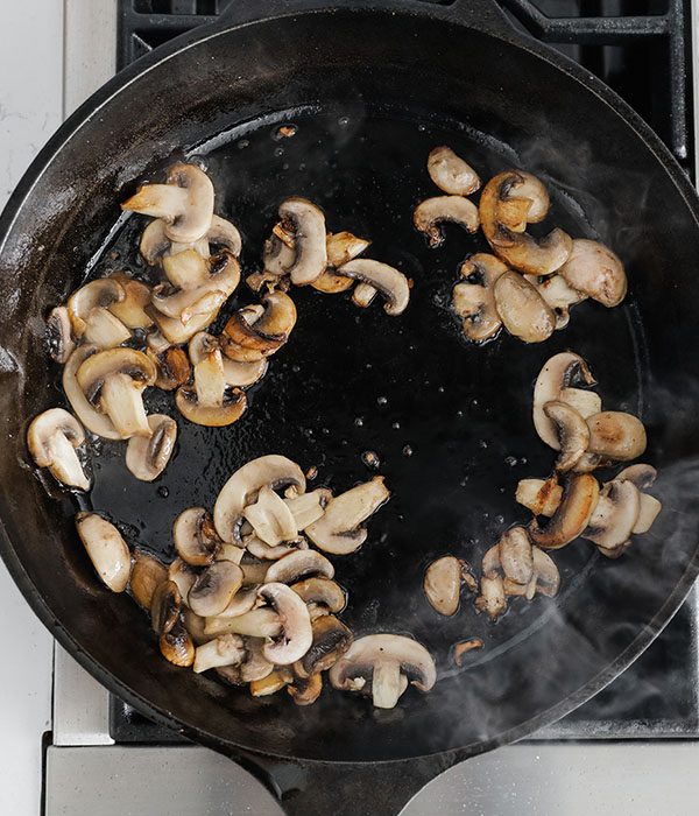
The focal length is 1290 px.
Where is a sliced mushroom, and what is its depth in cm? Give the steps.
Location: (383, 668)
Edges: (330, 672), (433, 665)
Size in pixels = √((433 − 330)² + (672 − 665)²) = 103 px
Actual size ≈ 4.2 cm
Depth = focal length × actual size ÷ size in pixels = 1290 × 4.2 ÷ 103 = 52.6 cm
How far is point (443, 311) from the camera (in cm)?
53.7
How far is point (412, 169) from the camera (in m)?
0.543
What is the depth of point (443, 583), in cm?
52.5
